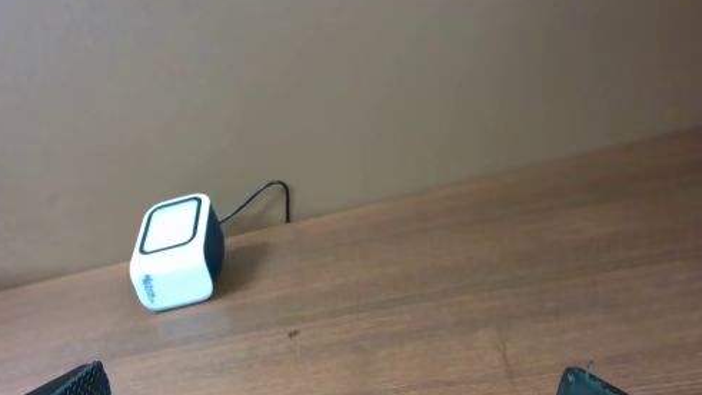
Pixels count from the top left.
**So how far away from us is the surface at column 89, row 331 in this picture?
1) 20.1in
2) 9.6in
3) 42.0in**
1

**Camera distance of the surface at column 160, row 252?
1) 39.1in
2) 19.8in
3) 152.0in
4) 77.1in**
2

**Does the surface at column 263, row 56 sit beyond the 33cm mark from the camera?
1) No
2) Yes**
2

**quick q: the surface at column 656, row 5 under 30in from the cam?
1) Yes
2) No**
1

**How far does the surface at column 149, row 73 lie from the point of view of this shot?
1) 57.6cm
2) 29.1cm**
1

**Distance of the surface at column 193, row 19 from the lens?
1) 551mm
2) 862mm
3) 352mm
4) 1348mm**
1

